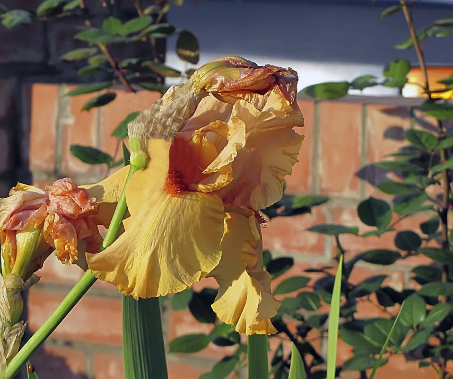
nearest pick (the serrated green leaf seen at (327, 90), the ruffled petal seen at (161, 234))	ruffled petal
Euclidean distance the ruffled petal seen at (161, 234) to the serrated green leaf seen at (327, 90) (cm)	24
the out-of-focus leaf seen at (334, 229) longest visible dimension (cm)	4
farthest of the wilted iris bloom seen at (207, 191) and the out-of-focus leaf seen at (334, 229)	out-of-focus leaf
